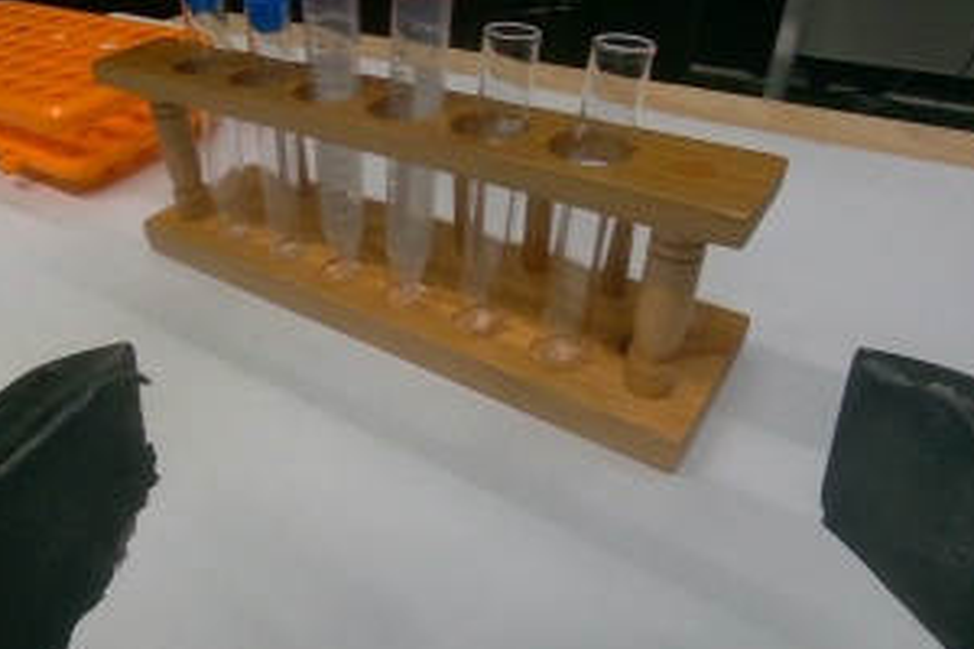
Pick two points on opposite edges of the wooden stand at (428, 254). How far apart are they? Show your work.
Real span ≈ 22.8 cm
Endpoints: (177, 204), (744, 317)
Span in pixels = √((744 − 177)² + (317 − 204)²) = 578 px
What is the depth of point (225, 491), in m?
0.21
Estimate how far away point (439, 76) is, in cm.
19.9
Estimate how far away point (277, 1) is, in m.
0.22
